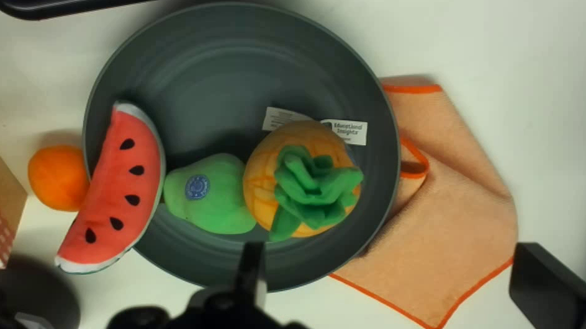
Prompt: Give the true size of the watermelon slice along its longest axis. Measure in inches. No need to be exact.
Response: around 5 in

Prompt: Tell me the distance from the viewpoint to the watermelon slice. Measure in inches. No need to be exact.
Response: around 13 in

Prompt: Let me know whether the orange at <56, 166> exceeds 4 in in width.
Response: no

